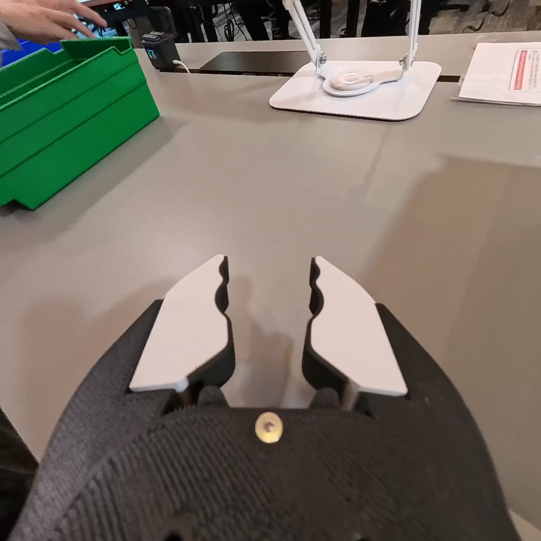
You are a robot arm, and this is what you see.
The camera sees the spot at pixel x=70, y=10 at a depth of 422 millimetres.
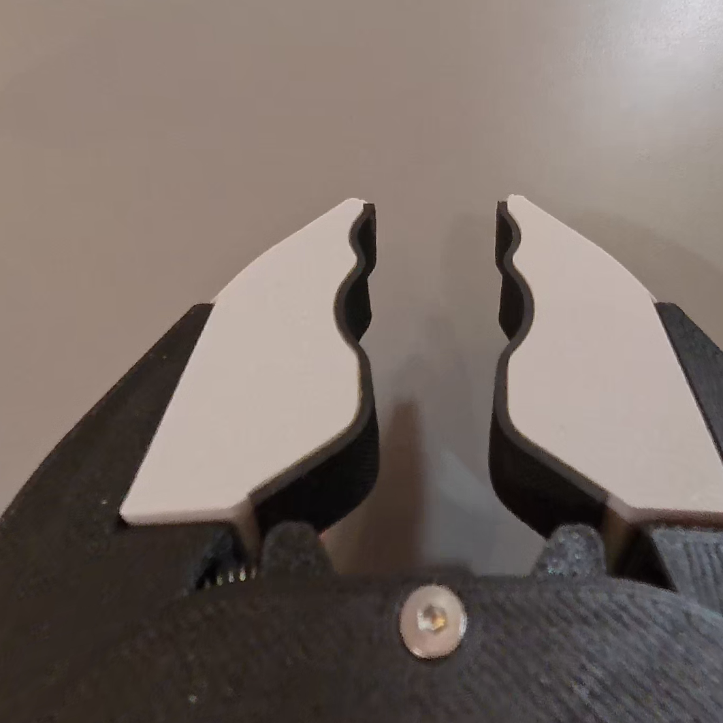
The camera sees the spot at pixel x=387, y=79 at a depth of 190 millimetres.
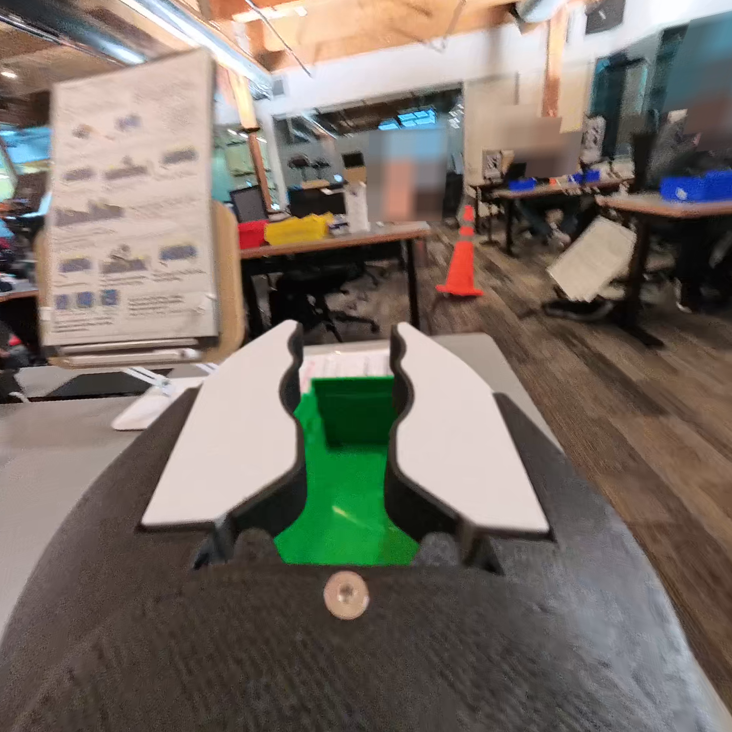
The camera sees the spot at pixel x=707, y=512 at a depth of 1167 millimetres.
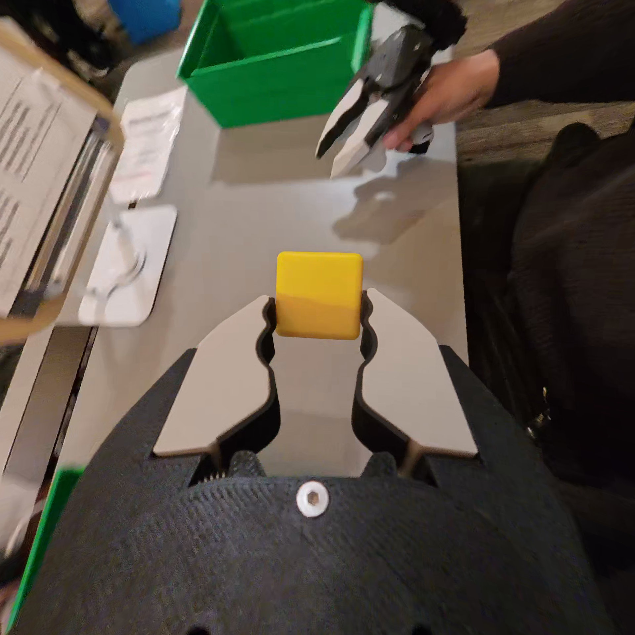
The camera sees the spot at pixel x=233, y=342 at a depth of 94 millimetres.
